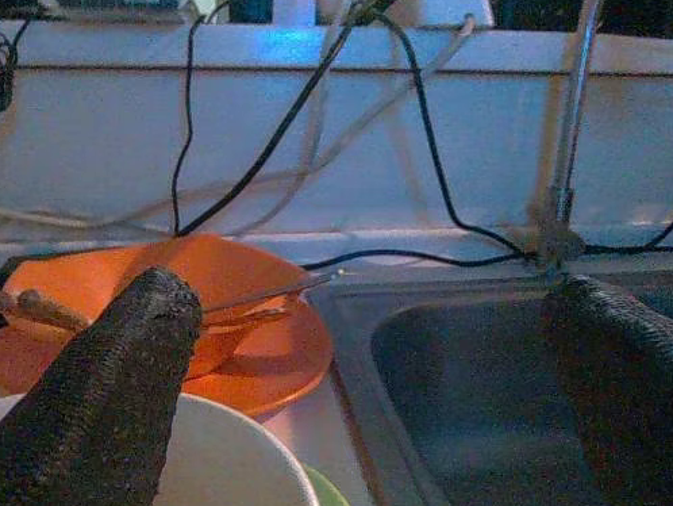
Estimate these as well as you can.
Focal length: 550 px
Input: Estimate how far from the lens the point at <65, 367> is.
A) 0.129 m
B) 0.245 m
C) 0.036 m
D) 0.068 m
Output: D)
Input: What's the camera depth reading for the point at <579, 409>?
A) 0.087 m
B) 0.024 m
C) 0.013 m
D) 0.046 m
Output: A)
Input: Let me know whether the point at <423, 459> is farther from the camera than 0.44 m.
A) Yes
B) No
Output: B)
Input: Using depth, how far is the point at <410, 286> from the point at <579, 409>?
A) 0.426 m
B) 0.215 m
C) 0.842 m
Output: A)
Input: Quick one: the point at <380, 288> or the point at <137, 329>, which is farther out from the camera?
A) the point at <380, 288>
B) the point at <137, 329>
Output: A)
Input: The point at <506, 225> — depth?
A) 1.113 m
B) 2.177 m
C) 4.260 m
D) 0.569 m
Output: D)
Input: I want to know how far the point at <65, 367> is from the point at <137, 329>.
Output: 0.011 m
Input: What is the Euclidean distance between the point at <380, 288> and the point at <506, 225>?
A) 0.161 m
B) 0.343 m
Output: A)
